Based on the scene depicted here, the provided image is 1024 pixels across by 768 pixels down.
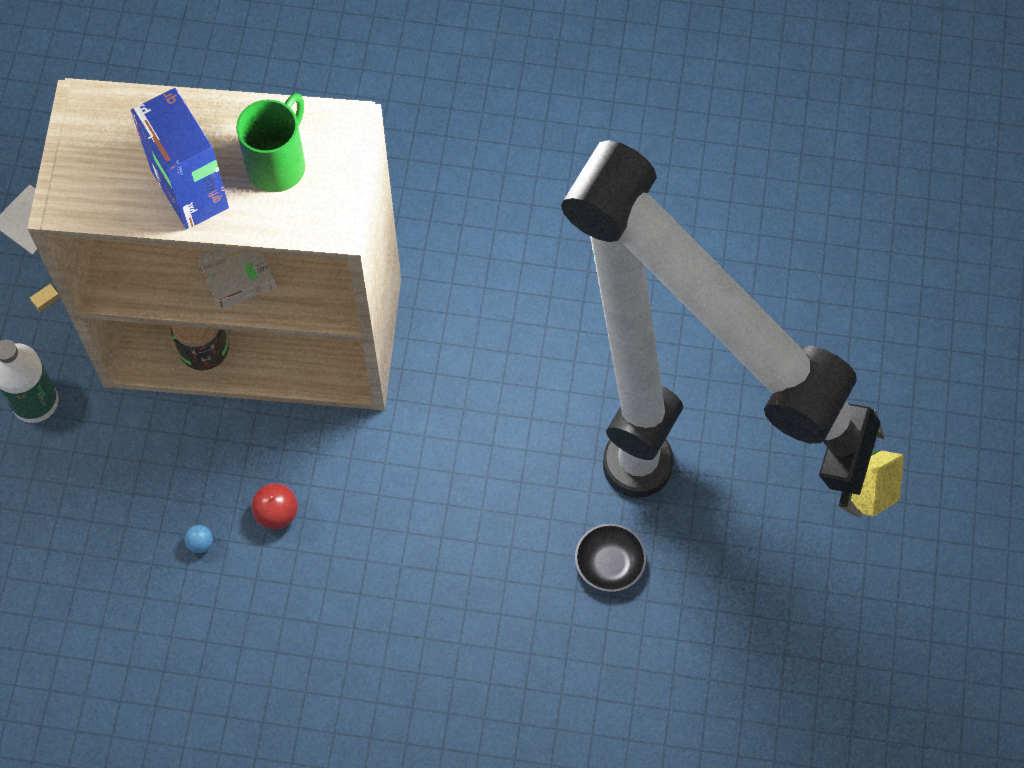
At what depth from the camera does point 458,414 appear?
2.93 meters

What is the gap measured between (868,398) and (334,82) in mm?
973

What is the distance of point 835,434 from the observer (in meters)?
2.31

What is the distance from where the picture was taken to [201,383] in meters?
2.94

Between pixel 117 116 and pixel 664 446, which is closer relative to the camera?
pixel 117 116

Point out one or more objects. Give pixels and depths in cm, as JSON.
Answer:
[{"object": "sponge", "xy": [880, 483], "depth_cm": 248.5}, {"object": "ball", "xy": [198, 539], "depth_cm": 281.8}]

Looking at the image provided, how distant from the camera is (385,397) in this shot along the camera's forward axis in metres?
2.93

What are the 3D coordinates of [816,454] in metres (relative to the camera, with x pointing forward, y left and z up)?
(2.908, -0.444, -0.103)

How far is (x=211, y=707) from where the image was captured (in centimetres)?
276.2

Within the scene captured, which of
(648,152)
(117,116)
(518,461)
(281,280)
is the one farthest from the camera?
(648,152)

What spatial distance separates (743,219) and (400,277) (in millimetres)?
534

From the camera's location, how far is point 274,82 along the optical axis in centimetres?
315.8

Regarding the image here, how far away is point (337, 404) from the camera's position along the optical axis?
2.93m

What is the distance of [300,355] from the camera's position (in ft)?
9.69

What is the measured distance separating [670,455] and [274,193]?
2.384ft

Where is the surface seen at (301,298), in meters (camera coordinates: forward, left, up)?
(2.719, 0.287, 0.117)

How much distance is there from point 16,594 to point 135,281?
0.49 m
